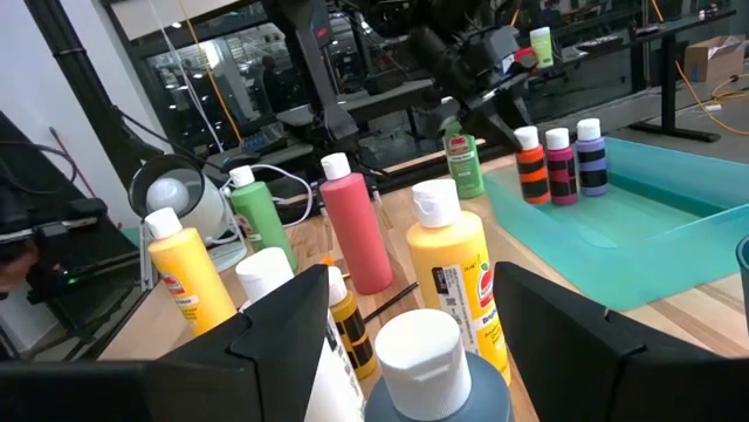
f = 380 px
> From the camera's view, to reach the white cap located at <419, 351>, which way must the green bottle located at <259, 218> travel horizontally?
Right
> Judging by the image, which way, down or up, should the white cap located at <419, 351> go to reach the green bottle?
Up
> With the camera as the reference point, is the green bottle closer or farther than the white cap located at <419, 351>?
Farther
